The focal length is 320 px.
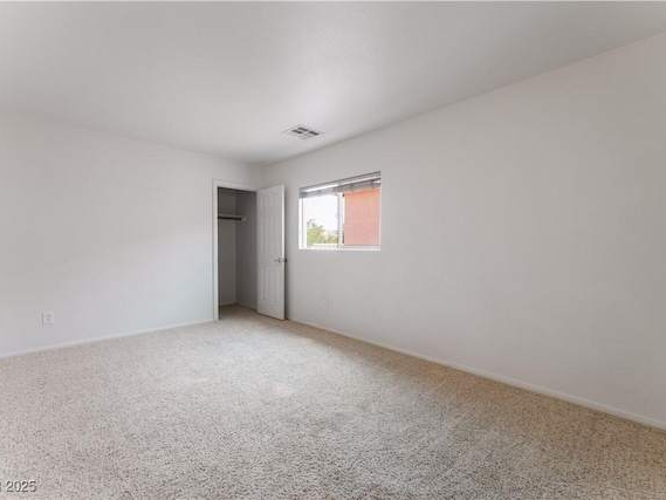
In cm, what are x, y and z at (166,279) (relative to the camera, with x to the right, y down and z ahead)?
(-218, 39, 432)

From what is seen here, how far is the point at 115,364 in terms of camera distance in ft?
9.92

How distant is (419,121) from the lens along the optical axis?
10.3ft

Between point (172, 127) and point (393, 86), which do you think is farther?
point (172, 127)

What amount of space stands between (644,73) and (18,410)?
4.55 metres

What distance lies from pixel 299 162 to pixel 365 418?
3527mm

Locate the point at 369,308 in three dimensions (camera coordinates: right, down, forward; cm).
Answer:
(42, 67, 366)

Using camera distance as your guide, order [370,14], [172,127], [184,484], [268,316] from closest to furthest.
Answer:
[184,484] → [370,14] → [172,127] → [268,316]

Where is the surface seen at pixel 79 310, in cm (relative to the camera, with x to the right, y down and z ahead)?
(-280, 67, 365)

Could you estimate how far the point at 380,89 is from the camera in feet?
8.67

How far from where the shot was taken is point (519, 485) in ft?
4.77

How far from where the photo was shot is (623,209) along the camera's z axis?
6.58 ft

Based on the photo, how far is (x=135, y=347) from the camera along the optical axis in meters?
3.53

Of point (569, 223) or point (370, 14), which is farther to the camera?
point (569, 223)

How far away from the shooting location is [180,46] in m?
2.13

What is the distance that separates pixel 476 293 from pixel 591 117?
1497mm

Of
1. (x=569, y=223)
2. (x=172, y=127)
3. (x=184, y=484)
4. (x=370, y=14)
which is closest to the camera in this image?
(x=184, y=484)

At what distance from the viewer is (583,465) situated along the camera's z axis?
1.58m

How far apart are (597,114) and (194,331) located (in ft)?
14.8

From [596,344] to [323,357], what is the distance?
86.5 inches

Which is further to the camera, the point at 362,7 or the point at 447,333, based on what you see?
the point at 447,333

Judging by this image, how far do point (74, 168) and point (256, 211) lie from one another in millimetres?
2390

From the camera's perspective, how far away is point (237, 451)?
5.71 ft
